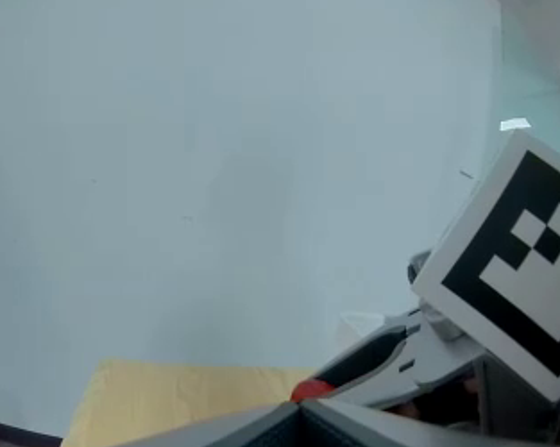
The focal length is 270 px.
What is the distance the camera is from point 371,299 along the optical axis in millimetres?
939

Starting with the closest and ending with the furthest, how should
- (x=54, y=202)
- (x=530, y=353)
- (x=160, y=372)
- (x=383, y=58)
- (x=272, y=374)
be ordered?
(x=530, y=353) < (x=160, y=372) < (x=272, y=374) < (x=54, y=202) < (x=383, y=58)

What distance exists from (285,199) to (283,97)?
1.029ft

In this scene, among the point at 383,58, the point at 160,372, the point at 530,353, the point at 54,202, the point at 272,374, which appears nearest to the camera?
the point at 530,353

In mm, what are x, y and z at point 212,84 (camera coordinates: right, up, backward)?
(-198, 407, -764)

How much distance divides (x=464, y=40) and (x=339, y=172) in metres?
0.908

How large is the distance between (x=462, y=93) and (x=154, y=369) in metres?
1.405

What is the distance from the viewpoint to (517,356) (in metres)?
0.057

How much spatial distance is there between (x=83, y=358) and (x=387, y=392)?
3.247ft

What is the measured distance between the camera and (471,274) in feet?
0.228

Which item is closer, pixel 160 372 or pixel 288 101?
pixel 160 372

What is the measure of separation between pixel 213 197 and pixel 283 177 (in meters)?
0.216

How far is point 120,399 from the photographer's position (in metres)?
0.342

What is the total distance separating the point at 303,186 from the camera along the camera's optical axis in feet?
2.783

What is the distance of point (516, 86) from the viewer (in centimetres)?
102.4

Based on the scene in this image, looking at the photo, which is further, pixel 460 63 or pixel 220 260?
pixel 460 63

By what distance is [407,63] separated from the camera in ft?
2.984

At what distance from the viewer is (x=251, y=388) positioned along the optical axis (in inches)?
17.95

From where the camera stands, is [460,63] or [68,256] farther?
[460,63]

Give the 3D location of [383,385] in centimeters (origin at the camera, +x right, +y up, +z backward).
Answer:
(4.5, -6.9, -9.9)

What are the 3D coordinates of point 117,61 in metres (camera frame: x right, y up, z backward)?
(-0.467, 0.481, -0.693)

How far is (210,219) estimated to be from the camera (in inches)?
31.02

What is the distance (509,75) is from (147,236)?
1671mm
